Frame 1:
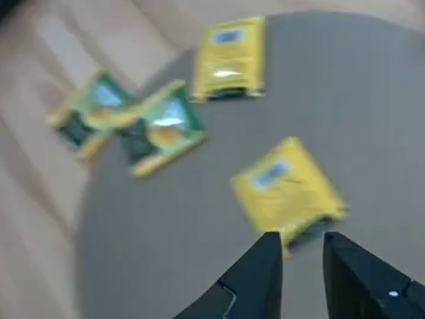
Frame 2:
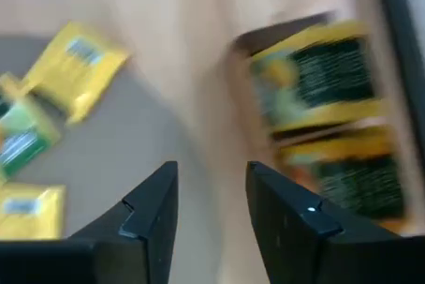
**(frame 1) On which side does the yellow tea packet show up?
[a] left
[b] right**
[a]

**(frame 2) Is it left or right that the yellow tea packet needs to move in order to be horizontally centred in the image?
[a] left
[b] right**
[b]

